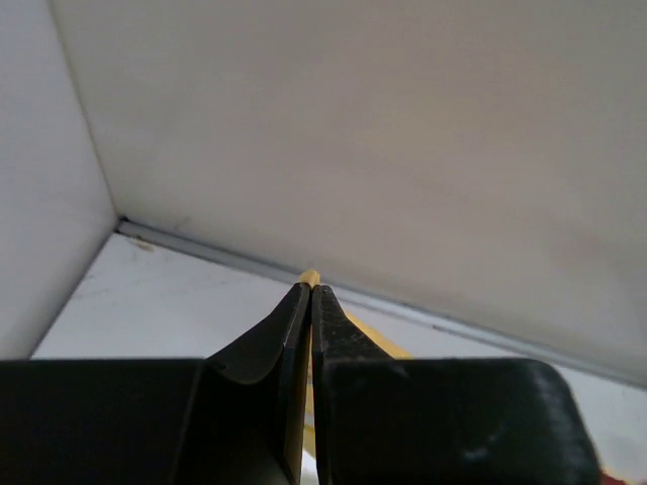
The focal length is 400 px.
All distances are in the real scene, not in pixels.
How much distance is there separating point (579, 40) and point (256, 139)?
0.362m

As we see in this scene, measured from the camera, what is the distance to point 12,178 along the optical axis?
0.433m

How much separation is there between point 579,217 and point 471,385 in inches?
23.12

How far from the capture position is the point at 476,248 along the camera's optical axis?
1.968 feet

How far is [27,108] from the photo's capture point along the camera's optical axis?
42.4 cm

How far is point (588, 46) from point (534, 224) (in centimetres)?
24.3

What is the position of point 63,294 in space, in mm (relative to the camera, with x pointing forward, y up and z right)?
(590, -70, -397)

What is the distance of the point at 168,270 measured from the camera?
0.657m

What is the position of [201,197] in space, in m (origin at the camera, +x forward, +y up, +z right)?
(0.620, 0.079, -0.196)

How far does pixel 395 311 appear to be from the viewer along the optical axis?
0.733 meters

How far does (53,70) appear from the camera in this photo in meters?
0.443

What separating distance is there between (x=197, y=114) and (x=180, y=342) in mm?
331

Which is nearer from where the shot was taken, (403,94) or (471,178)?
(403,94)

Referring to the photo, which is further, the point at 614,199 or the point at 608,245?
the point at 608,245

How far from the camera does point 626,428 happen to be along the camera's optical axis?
71.9 centimetres

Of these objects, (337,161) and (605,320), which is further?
(605,320)

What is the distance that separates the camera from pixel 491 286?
2.185 ft
